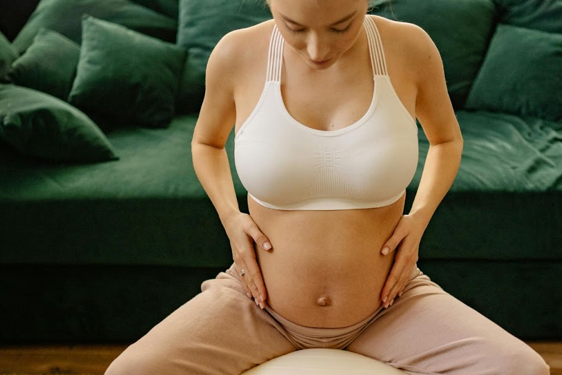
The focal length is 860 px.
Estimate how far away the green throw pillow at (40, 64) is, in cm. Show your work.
Edges: (12, 63), (72, 82)
Real size ≈ 19.5 cm
Size in the image = √((72 − 12)² + (82 − 63)²) = 63 px
Distance = focal length × real size ÷ size in the image = 860 × 19.5 ÷ 63 = 266.2 cm
